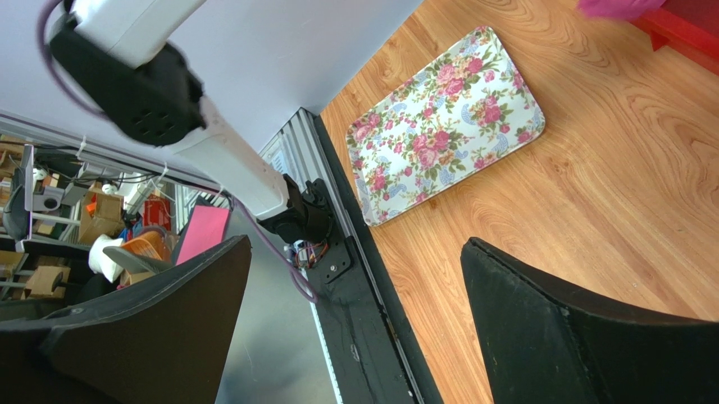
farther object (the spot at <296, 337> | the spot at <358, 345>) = the spot at <296, 337>
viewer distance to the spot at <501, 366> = 10.8 centimeters
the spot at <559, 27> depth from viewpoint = 47.0 centimeters
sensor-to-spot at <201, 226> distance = 97.8 centimeters
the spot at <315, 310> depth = 62.5 centimeters
